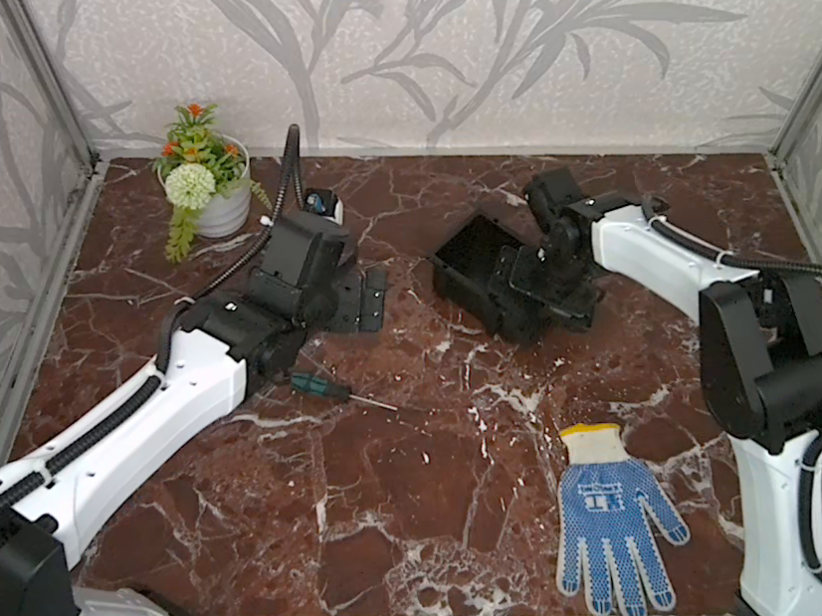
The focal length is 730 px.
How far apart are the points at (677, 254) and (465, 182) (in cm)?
57.0
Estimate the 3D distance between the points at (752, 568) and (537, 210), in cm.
42.2
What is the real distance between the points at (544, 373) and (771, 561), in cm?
38.2
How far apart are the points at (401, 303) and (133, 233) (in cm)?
43.3
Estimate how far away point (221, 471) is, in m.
0.896
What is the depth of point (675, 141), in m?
1.277
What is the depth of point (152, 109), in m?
1.205
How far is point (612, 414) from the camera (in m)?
0.946
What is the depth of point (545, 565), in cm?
82.4
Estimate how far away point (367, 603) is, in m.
0.802
